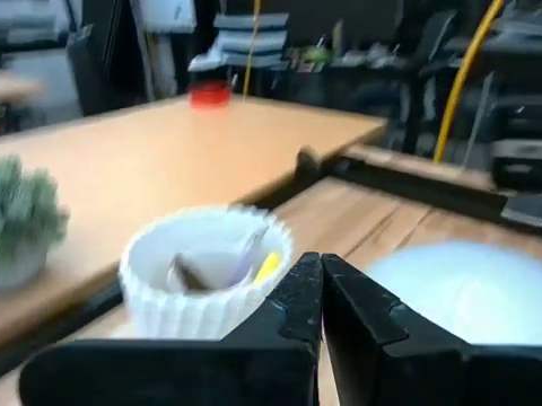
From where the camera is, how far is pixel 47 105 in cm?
290.8

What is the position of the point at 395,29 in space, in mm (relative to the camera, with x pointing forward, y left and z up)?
(2093, -719, 999)

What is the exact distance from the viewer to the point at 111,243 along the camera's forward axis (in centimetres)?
49.8

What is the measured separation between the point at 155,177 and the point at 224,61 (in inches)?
74.15

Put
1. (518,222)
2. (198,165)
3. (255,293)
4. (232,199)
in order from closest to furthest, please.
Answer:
(255,293) → (518,222) → (232,199) → (198,165)

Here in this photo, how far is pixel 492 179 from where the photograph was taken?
232 mm

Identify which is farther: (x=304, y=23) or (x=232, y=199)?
(x=304, y=23)

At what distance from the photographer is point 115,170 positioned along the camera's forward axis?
731 mm

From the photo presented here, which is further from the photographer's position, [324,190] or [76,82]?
[76,82]

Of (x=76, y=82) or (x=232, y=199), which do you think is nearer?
(x=232, y=199)

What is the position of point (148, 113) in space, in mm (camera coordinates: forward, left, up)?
(1151, 383, 281)

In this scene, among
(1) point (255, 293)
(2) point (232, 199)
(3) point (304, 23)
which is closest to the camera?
(1) point (255, 293)

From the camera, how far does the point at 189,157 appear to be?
78.3 cm

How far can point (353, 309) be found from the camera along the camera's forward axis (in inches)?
2.70

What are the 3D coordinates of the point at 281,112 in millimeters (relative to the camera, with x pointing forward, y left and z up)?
(1114, -33, 276)

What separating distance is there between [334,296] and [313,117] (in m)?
0.998

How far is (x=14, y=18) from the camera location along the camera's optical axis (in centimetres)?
267.9

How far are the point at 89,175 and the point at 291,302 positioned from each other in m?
0.742

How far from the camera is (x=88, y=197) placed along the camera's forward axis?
62.4 cm

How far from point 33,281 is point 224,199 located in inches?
11.18

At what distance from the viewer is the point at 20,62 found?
277.4cm

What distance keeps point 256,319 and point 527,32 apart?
1.076m

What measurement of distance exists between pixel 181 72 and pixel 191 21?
540 mm
